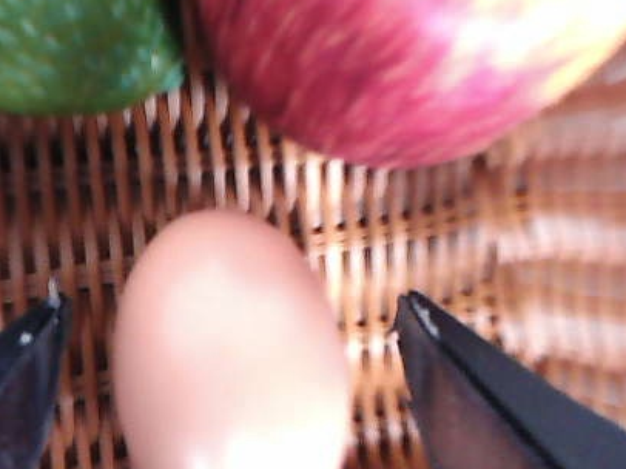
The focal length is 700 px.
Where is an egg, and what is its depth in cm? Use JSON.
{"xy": [232, 380], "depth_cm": 11.5}
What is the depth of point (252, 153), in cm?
15.6
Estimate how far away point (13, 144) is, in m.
0.15
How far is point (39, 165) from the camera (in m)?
0.15
